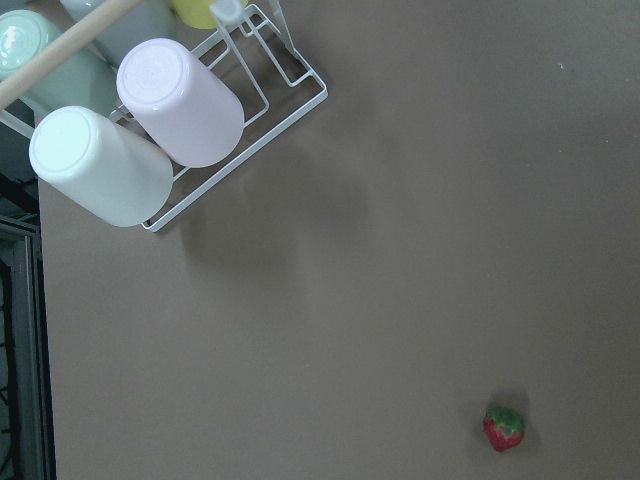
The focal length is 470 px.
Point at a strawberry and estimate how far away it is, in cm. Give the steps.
Location: (504, 428)
Opposite edges: (504, 406), (504, 450)
Apparent size = 450 - 406 = 44 px
True size ≈ 3.3 cm
Depth = focal length · true size / apparent size = 470 · 3.3 / 44 = 35.2 cm
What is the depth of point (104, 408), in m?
0.438
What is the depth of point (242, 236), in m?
0.453
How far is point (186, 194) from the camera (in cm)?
46.8
